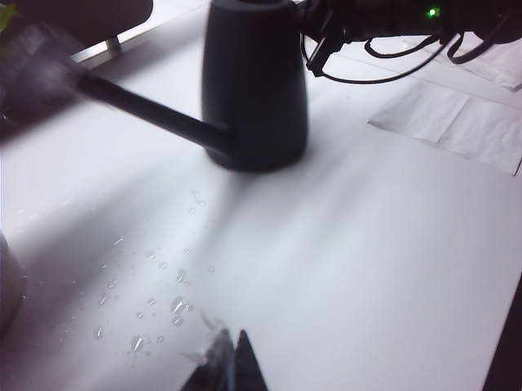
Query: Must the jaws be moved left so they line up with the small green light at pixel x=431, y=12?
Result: no
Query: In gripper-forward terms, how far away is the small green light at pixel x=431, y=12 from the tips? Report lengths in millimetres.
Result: ~323 mm
